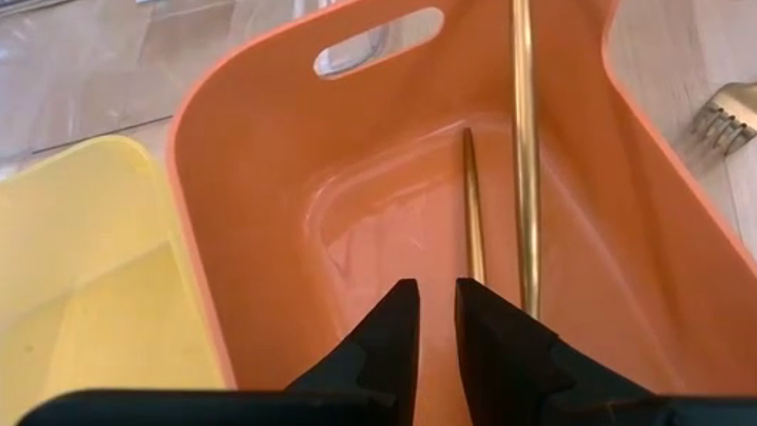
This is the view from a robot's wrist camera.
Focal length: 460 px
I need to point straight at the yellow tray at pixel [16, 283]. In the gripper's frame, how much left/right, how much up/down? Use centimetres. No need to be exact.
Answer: Move the gripper 16 centimetres left and 3 centimetres down.
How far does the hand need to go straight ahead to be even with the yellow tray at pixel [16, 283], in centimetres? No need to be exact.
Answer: 6 centimetres.
